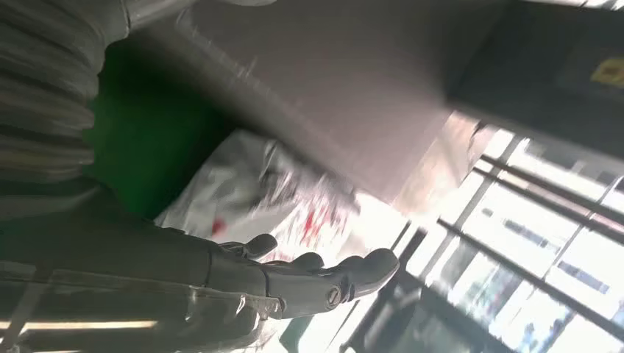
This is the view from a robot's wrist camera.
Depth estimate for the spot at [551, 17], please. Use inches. It's roughly 10.8 in from the lens.
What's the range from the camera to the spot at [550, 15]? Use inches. Approximately 10.8 in.
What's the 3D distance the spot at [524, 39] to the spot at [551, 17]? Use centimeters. 2.5 cm
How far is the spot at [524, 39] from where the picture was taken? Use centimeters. Roughly 28.2 cm from the viewpoint.
